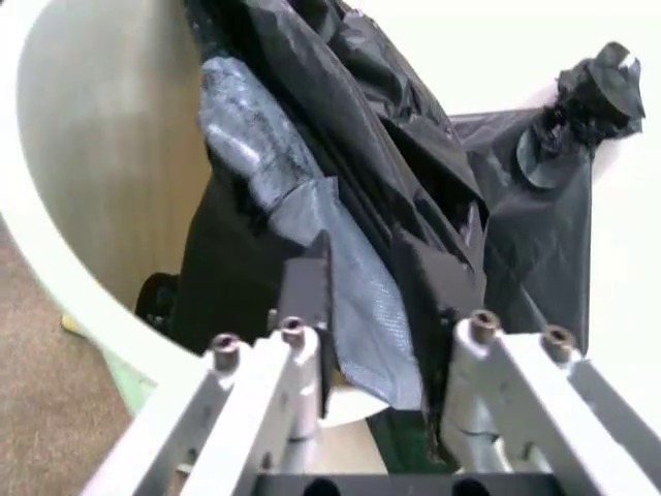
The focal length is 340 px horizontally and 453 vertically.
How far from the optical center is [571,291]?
13.76 inches

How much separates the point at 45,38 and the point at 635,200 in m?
0.482

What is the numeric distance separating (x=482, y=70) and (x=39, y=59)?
1.443 ft

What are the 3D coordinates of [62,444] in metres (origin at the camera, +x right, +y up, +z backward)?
(-0.316, -0.175, -0.398)

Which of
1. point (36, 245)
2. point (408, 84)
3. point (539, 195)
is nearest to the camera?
point (36, 245)

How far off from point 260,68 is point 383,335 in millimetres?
114

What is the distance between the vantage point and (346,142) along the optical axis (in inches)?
6.19

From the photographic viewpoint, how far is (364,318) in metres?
0.141

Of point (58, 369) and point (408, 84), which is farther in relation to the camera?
point (58, 369)

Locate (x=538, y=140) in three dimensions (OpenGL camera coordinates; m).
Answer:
(0.233, 0.091, -0.364)

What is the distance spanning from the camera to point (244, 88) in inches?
6.29

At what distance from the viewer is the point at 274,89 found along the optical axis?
167mm

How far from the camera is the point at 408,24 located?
1.582 feet

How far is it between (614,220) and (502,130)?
0.132 meters

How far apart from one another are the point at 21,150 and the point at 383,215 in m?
0.148

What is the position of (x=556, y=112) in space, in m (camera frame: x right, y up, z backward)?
(0.247, 0.111, -0.355)

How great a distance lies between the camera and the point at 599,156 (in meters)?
0.356

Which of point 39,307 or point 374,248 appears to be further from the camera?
point 39,307

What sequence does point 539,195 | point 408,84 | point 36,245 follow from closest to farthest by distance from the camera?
point 36,245 < point 408,84 < point 539,195

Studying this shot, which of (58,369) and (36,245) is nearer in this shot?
(36,245)

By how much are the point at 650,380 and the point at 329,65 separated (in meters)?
0.390

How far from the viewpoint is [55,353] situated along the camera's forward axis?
44.1 cm

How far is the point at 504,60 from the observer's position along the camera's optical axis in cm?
41.0
